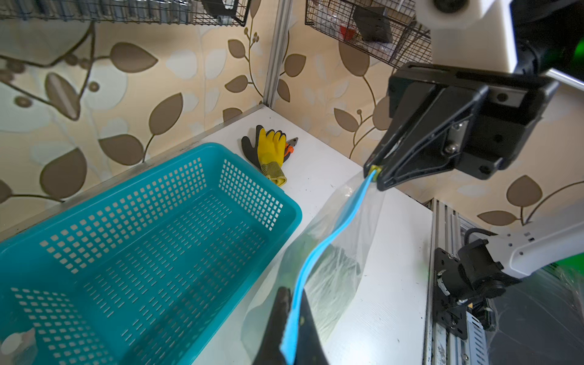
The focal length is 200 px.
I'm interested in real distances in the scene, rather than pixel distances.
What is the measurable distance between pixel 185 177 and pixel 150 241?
0.424 ft

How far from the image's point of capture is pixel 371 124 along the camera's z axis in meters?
0.715

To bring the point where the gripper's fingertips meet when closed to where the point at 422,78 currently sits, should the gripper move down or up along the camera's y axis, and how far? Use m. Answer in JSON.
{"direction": "up", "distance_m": 0.128}

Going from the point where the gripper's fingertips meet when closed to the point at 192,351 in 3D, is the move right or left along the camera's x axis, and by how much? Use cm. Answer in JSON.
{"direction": "left", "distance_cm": 11.2}

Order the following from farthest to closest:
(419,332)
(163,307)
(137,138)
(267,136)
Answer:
(267,136), (137,138), (419,332), (163,307)

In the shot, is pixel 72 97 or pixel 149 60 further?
pixel 149 60

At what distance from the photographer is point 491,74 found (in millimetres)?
138

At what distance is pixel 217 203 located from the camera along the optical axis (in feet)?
1.562

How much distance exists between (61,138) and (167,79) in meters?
0.218

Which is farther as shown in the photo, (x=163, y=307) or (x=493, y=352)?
(x=493, y=352)

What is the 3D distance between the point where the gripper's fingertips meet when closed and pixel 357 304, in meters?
0.395

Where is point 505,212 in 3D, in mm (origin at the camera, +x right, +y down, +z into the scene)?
(672, 91, 637)

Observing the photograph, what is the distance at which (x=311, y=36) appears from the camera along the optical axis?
0.672 m

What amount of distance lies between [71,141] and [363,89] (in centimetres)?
74.1

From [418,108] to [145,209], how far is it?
0.433m

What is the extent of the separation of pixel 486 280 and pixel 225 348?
0.502 metres

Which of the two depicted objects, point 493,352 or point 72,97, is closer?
point 72,97

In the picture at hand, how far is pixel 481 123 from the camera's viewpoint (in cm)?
15.2

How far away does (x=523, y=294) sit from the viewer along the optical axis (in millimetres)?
545

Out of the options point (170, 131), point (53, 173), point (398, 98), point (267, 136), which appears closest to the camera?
point (398, 98)

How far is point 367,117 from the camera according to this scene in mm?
710

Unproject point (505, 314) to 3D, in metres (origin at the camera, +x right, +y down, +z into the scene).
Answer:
(0.520, 0.302, 0.491)

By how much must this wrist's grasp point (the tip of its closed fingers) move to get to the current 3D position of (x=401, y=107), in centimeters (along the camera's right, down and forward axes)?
(8.9, -10.7, 6.9)

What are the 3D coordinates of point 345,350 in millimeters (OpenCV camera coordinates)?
(96, 281, 361)

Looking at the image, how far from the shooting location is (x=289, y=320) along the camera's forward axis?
0.072 meters

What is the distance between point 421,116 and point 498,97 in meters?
0.048

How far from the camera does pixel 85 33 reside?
317 mm
